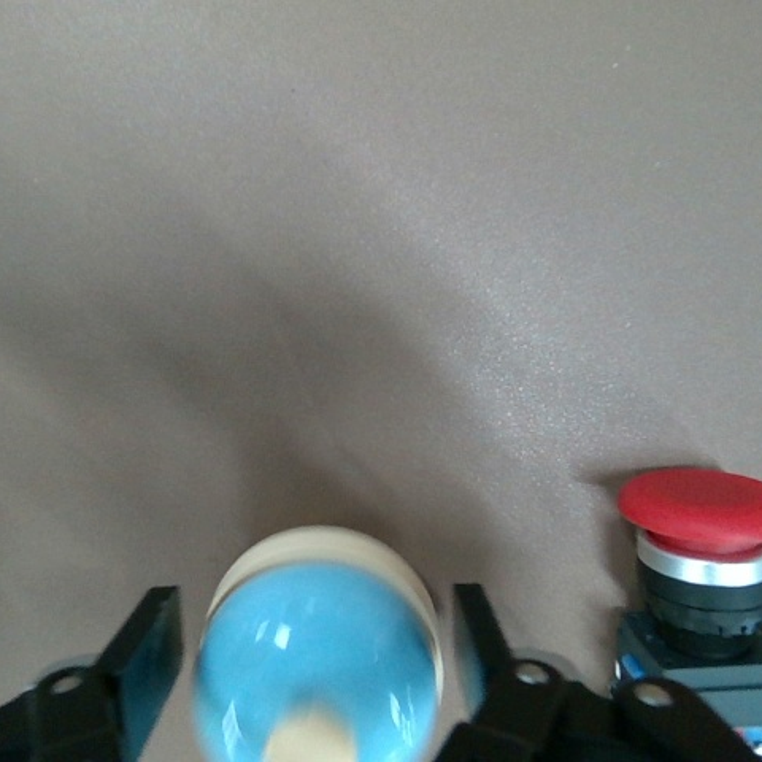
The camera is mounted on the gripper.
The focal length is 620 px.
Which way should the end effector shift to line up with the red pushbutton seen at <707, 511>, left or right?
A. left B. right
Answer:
B
